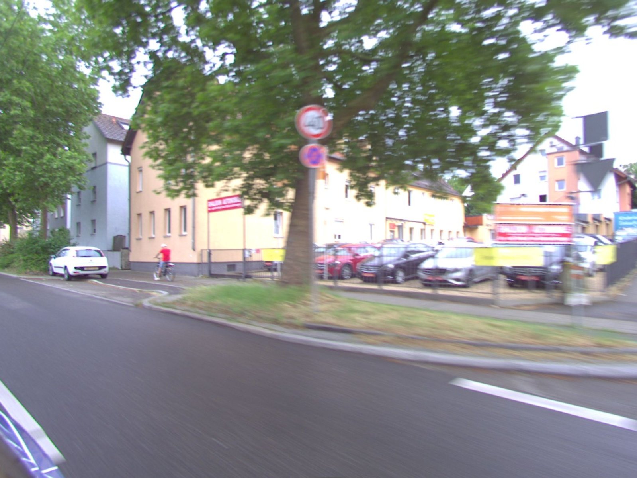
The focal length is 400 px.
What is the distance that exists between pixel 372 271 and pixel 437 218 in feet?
93.2

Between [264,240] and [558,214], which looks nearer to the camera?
[558,214]

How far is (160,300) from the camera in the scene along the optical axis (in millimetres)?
10863

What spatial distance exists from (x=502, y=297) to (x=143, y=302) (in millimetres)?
9741

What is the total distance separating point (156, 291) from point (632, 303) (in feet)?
47.6

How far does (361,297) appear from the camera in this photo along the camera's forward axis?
12.9 m

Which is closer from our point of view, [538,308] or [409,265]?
[538,308]

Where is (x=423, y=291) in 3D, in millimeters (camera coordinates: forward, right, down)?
(12930, 3459, 1679)

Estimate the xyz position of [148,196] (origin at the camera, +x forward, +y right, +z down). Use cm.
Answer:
(2534, -1064, -262)

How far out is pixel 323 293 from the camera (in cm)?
859

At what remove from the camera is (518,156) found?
874 centimetres

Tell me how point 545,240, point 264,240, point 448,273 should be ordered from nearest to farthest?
point 545,240 → point 448,273 → point 264,240

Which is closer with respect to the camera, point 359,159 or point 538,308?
point 359,159

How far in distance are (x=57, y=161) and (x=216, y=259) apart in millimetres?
8839

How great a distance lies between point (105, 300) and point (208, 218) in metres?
10.6

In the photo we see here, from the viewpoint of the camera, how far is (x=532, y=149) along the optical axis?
852 cm

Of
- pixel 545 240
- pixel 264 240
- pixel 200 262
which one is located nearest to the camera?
pixel 545 240

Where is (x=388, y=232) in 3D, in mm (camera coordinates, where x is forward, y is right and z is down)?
(34547, 6161, -606)

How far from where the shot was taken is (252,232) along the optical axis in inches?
941

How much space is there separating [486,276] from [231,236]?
14.1 metres

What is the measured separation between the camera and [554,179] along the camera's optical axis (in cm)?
4403

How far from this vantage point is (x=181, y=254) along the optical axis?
2238cm

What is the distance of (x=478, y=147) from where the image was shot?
32.5ft
